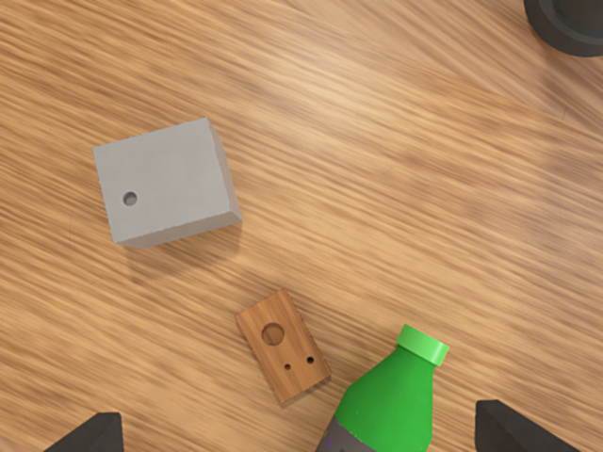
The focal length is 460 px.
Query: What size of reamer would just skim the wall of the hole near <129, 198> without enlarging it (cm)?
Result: 1
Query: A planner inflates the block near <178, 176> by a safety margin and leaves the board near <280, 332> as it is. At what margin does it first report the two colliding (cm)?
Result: 6
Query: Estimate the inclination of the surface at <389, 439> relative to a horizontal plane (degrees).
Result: 1
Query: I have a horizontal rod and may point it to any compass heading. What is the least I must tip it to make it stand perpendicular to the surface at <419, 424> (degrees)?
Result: 52
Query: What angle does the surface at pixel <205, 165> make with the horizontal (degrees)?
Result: 0
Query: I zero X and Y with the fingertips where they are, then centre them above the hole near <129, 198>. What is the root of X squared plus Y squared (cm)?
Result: 14
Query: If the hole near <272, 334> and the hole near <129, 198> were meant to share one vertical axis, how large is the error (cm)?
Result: 12
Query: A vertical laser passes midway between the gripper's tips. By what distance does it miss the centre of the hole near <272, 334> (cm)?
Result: 2
